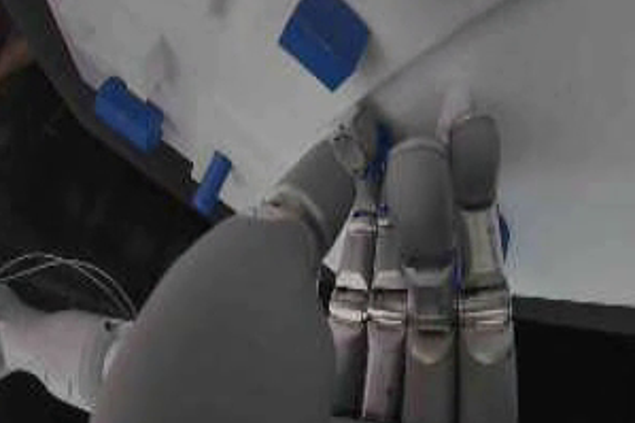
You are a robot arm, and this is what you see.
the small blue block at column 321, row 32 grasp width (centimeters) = 2.0
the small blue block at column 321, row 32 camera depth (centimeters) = 6.7
